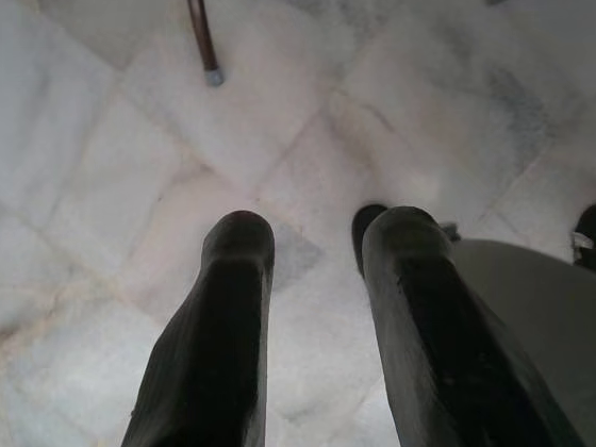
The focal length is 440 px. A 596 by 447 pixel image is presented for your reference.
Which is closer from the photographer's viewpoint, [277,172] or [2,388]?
[277,172]

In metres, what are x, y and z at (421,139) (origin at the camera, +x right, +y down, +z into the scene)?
(0.167, -0.113, 0.584)

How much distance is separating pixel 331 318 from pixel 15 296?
482 millimetres

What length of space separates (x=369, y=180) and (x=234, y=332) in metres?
0.547

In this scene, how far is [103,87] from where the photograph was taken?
609 millimetres

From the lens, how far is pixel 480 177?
1.913 feet

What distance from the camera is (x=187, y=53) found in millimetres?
594

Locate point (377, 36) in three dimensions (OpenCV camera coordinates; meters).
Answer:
(0.106, -0.251, 0.576)

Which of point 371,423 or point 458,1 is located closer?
point 458,1

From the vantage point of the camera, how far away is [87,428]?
2.173 ft

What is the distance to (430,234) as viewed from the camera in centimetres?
8.6

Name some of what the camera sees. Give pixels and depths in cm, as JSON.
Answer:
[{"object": "floor", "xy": [73, 119], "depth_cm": 61.8}]

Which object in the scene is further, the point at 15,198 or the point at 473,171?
the point at 15,198

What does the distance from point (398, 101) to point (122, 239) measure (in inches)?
17.19

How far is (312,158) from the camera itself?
596 mm

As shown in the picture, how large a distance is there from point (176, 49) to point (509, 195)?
497 millimetres

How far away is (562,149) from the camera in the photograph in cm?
57.2

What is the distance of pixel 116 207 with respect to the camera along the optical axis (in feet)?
2.050
